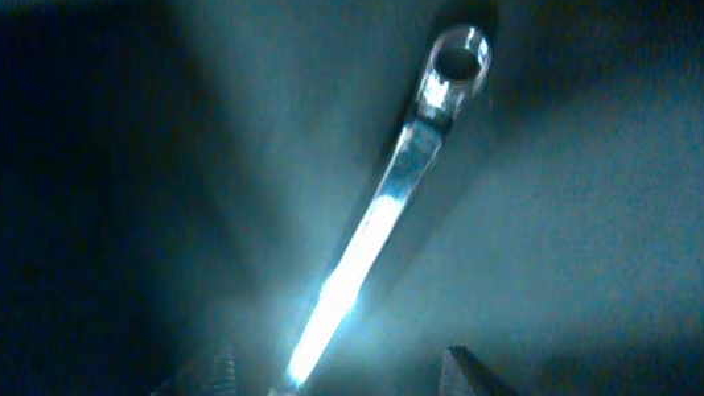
Estimate, in the real 3D scene, the distance from the wrench seen at 379,211 to the spot at pixel 379,34.
I get 4.8 cm.

How much distance lies between the spot at pixel 131,218 and the spot at pixel 337,15, point to point?
Somewhere around 9.4 cm.

I want to know how far the wrench seen at 379,211 is from the camera.
Roughly 12.3 cm.

Camera-to-spot at pixel 352,149 range?
Its depth is about 12.8 cm.

Can you measure the spot at pixel 205,27 to the spot at pixel 352,149?
Best guess: 5.4 cm.

